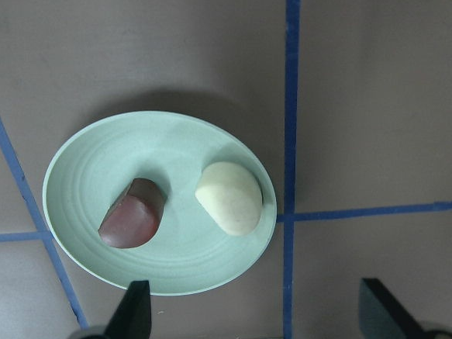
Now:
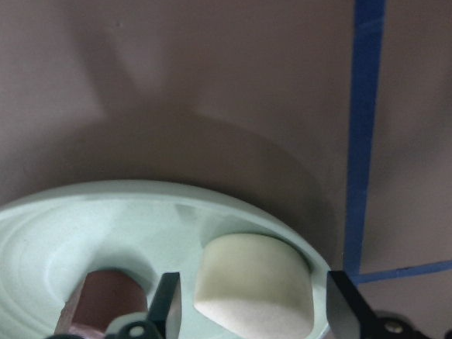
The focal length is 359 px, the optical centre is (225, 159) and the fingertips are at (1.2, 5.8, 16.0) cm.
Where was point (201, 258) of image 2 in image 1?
[201, 175]
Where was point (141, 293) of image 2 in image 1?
[162, 198]
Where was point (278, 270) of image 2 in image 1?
[243, 178]
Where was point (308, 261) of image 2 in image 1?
[262, 187]
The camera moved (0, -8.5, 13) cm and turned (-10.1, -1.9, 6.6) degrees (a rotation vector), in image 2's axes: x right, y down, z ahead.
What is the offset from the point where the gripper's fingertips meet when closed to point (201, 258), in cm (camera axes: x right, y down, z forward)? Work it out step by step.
In image 1: (201, 175)
Lens distortion: small
With the camera's turn undone = (201, 175) rotated by (10.1, 1.9, -6.6) degrees = (211, 114)
Disparity in y = 114 − 258 = -144 px
Pixels from centre = 114 − 159 = -45 px
Depth = (focal length × move down − pixels from centre × move ahead) / disparity = (359 × (-8.5) − (-45) × 13) / (-144) = (-3051.5 − (-585)) / (-144) = -2466.5 / (-144) = 17.1 cm
Right of the camera = (x − centre x) × depth / focal length = (201 − 225) × 17.1 / 359 = -1.1 cm
Down from the camera = (y − centre y) × depth / focal length = (258 − 159) × 17.1 / 359 = 4.7 cm
Offset = (right, down, depth) − fingertips = (-1.1, 4.7, 17.1) − (1.2, 5.8, 16.0) = (-2.3, -1.1, 1.1) cm
Between the fingers? maybe
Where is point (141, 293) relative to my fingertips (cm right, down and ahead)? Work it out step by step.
In image 1: (162, 198)
Lens distortion: small
With the camera's turn undone = (162, 198) rotated by (10.1, 1.9, -6.6) degrees = (176, 141)
Disparity in y = 141 − 293 = -152 px
Pixels from centre = 141 − 159 = -18 px
Depth = (focal length × move down − pixels from centre × move ahead) / disparity = (359 × (-8.5) − (-18) × 13) / (-152) = (-3051.5 − (-234)) / (-152) = -2817.5 / (-152) = 18.5 cm
Right of the camera = (x − centre x) × depth / focal length = (141 − 225) × 18.5 / 359 = -4.3 cm
Down from the camera = (y − centre y) × depth / focal length = (293 − 159) × 18.5 / 359 = 6.9 cm
Offset = (right, down, depth) − fingertips = (-4.3, 6.9, 18.5) − (1.2, 5.8, 16.0) = (-5.5, 1.1, 2.5) cm
Between the fingers? no
